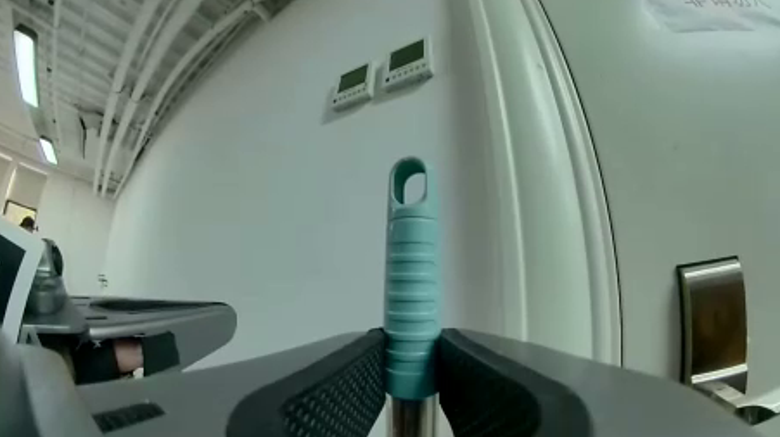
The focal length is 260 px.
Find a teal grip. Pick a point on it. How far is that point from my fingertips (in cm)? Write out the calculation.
Where the fingertips would meet: pixel (393, 319), depth ~ 10.7 cm
Teal grip: pixel (412, 287), depth ~ 9.8 cm
Forward = object depth - fingertip depth = 9.8 - 10.7 = -0.9 cm
Right of the fingertips ~ 0.8 cm
Down from the fingertips ~ -1.8 cm
Distance = sqrt(forward**2 + right**2 + down**2) = sqrt((-0.9)**2 + 0.8**2 + (-1.8)**2) = 2.2 cm
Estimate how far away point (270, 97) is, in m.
0.650
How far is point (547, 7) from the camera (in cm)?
32.9
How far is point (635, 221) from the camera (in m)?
0.206
